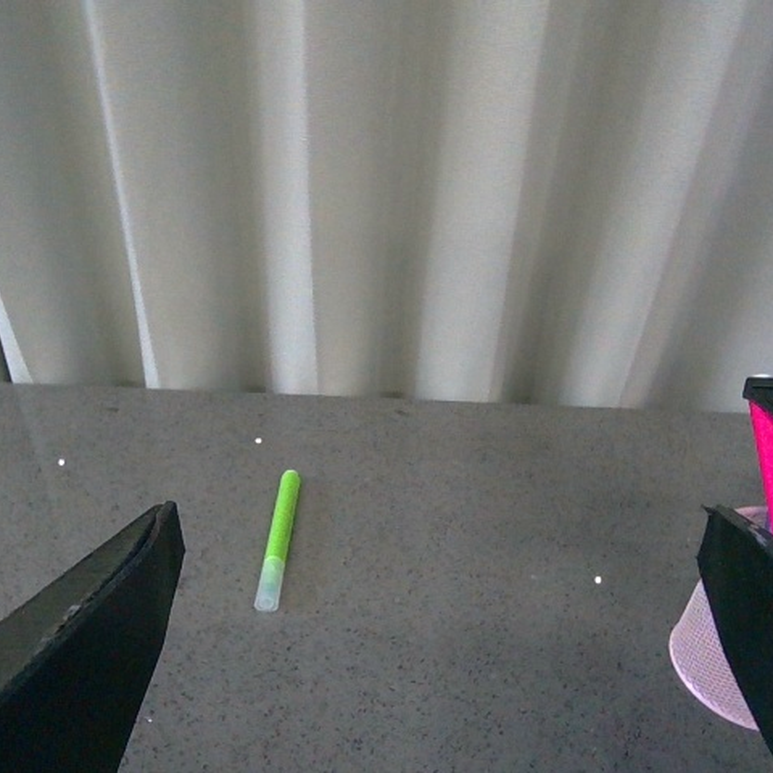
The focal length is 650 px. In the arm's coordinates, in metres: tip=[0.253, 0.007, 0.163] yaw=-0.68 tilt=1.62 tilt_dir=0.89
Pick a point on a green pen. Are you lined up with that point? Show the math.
Green pen: pixel (268, 596)
Where the gripper would land, going straight down: below the picture
Offset right in the picture ≈ -0.073 m
Offset up in the picture ≈ 0.243 m
Picture right, in the arm's axes = (cos(yaw), sin(yaw)) = (cos(-0.68), sin(-0.68)) = (0.778, -0.629)
Picture up, in the arm's axes = (-sin(yaw), cos(yaw)) = (0.629, 0.778)
Move = offset right * picture right + offset up * picture up = -0.073 * (0.778, -0.629) + 0.243 * (0.629, 0.778) = (0.096, 0.235) m
Goal = tip + move = (0.253, 0.007) + (0.096, 0.235) = (0.349, 0.242) m
Distance to move = sqrt(0.096^2 + 0.235^2) = 0.254 m
Lined up (within 0.02 m)? 0.254 >= 0.02, so no
